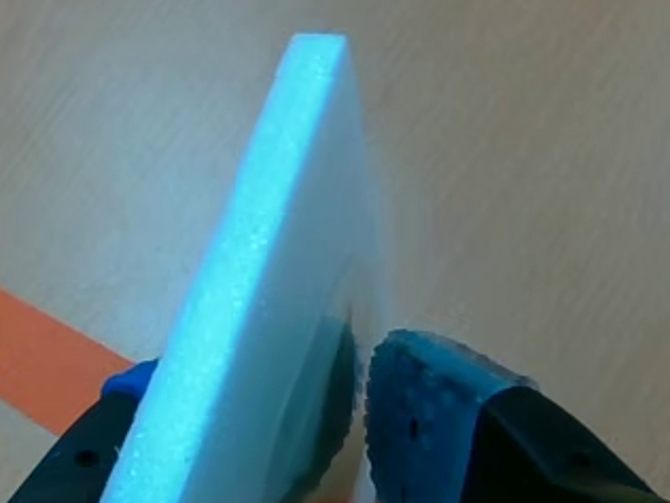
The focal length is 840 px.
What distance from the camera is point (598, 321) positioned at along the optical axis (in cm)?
16.2

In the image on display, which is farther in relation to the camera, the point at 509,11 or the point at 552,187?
the point at 509,11

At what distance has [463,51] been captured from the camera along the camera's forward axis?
0.644 ft

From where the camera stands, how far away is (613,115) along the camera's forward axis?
0.185 m

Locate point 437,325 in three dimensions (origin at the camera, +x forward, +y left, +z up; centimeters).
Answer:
(16.3, -1.9, -1.4)

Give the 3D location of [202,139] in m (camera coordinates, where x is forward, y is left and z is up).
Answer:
(0.190, 0.030, 0.025)

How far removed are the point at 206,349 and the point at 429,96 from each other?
11.6cm

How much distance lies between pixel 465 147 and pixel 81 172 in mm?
85

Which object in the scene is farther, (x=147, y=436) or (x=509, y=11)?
(x=509, y=11)

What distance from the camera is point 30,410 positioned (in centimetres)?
15.9

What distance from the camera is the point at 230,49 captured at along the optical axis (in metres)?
0.202

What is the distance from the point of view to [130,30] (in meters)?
0.207

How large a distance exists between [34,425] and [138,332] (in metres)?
0.028

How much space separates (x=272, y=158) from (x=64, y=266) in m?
0.088

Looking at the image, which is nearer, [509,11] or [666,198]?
[666,198]

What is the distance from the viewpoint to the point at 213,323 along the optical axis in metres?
0.091

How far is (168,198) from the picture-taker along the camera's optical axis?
182 millimetres
